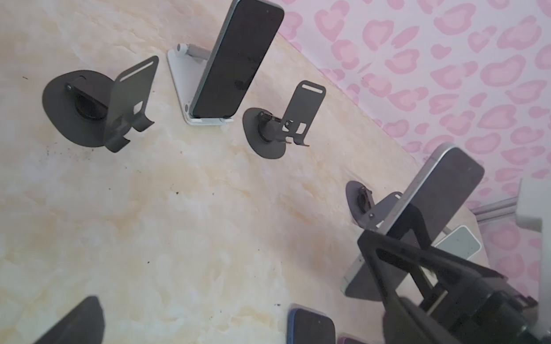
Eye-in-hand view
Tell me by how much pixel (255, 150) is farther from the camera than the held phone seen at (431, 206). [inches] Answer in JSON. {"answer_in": 6.6}
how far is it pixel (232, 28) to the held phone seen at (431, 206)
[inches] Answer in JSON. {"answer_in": 9.3}
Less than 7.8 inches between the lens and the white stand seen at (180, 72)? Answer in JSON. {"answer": false}
